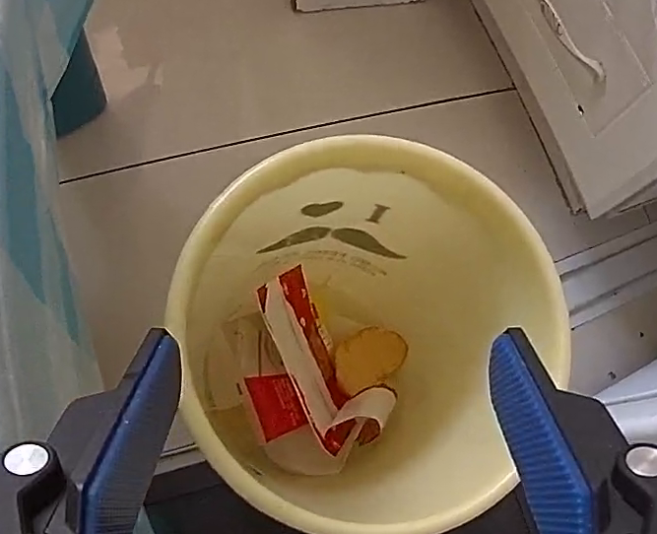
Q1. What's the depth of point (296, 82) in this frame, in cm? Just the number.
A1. 62.4

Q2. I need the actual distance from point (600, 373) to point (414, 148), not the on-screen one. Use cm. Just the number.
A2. 40.9

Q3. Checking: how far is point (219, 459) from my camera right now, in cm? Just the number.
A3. 26.4

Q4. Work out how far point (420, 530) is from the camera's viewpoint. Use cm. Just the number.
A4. 27.1

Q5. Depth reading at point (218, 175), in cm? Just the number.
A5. 57.9

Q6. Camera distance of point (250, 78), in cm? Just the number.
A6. 61.5

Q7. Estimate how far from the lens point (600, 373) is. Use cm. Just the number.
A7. 60.2

